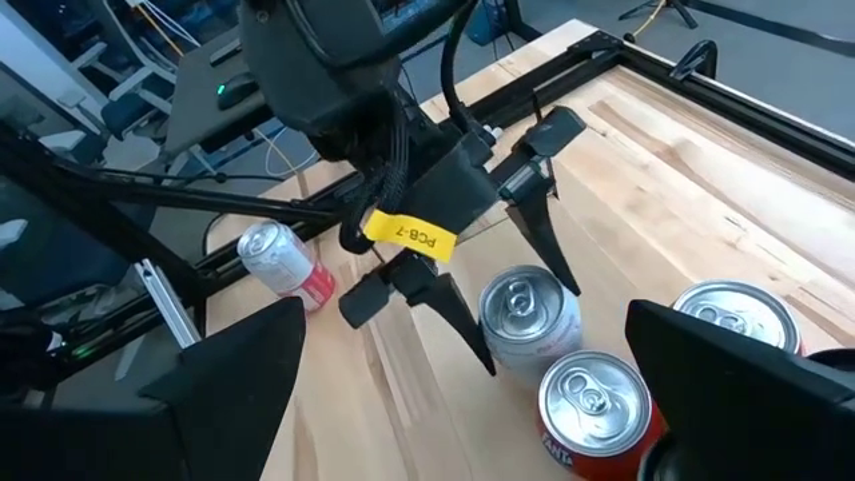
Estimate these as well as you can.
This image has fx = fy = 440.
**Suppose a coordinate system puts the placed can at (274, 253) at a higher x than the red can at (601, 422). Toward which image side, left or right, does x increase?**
left

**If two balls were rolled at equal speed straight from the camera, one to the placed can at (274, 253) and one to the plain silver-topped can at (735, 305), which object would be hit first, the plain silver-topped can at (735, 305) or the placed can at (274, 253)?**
the plain silver-topped can

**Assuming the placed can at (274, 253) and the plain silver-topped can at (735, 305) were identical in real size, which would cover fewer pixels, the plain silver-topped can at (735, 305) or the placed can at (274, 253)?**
the placed can

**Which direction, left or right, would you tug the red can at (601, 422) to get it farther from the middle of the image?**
right

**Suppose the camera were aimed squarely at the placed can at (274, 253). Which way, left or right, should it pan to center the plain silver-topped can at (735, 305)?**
right

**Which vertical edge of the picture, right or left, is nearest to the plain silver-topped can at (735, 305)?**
right

